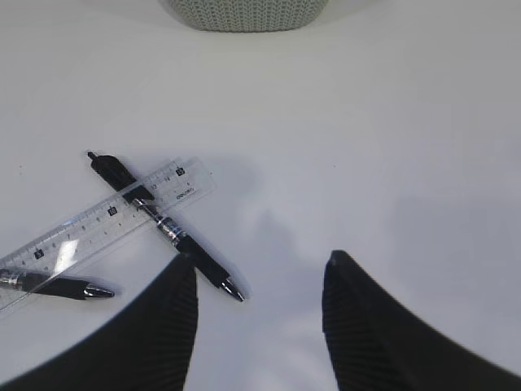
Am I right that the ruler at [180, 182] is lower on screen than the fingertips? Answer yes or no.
No.
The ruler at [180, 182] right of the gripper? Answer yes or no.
No.
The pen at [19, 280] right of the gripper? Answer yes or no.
No.
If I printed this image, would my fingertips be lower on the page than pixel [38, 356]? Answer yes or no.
No.
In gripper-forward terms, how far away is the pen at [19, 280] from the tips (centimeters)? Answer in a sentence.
For the fingertips to be even with the pen at [19, 280], the arm must advance 10.0 cm.
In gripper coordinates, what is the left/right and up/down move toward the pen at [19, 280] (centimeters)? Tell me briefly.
You'd move 14.3 cm to the left and 8.2 cm down.
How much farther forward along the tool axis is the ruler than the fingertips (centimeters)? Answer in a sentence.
Projected onto the approach axis, the distance from the fingertips to the ruler comes to 14.4 cm.
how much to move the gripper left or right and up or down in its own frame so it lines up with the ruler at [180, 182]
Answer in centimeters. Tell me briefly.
Go 5.0 cm to the left and 3.9 cm down.
